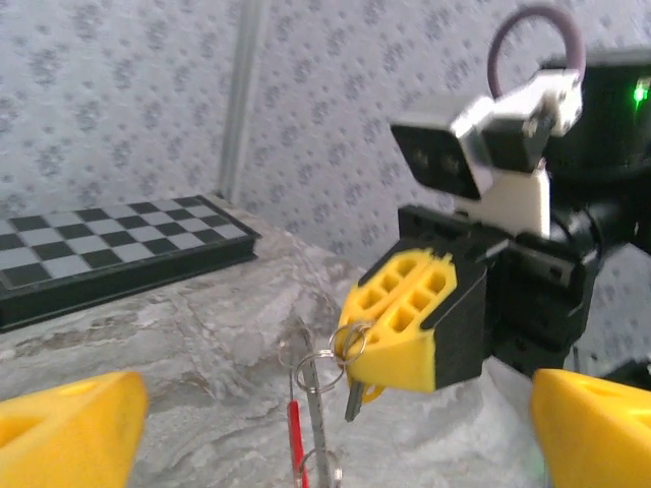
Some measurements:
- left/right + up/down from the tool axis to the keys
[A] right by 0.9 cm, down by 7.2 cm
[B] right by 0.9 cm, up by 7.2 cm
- A
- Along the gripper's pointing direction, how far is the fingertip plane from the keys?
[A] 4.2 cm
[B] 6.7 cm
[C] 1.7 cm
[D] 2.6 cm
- B
